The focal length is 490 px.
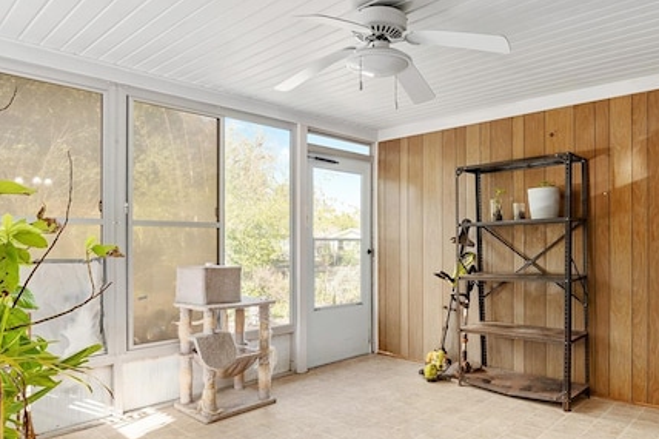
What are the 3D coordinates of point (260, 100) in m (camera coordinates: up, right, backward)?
(1.00, -0.56, -4.34)

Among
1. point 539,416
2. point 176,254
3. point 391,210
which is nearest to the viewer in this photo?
point 539,416

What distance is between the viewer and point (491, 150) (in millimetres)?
4354

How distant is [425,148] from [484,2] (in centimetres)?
247

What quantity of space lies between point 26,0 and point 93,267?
1612 mm

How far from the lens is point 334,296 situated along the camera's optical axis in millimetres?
5022

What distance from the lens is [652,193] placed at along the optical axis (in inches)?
133

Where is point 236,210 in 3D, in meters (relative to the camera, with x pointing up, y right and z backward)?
(0.07, -0.77, -4.26)

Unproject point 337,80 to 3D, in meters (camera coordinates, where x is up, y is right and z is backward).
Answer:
(1.02, 0.08, -3.72)

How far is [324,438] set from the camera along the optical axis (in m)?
3.04

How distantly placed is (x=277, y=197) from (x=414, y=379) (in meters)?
2.04

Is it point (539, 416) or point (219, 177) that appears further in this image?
point (219, 177)

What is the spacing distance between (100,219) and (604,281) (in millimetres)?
3708

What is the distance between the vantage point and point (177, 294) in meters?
3.74

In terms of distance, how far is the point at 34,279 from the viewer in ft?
11.0

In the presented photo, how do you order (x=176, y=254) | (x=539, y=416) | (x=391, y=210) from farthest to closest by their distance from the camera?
(x=391, y=210) → (x=176, y=254) → (x=539, y=416)

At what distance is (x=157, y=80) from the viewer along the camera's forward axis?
3.81 m

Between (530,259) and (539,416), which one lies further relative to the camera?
(530,259)

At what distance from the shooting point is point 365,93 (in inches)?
157

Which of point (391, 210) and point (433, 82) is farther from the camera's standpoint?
point (391, 210)

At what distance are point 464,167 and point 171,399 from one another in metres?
3.05

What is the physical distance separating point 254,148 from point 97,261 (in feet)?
5.15

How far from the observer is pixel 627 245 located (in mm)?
3488
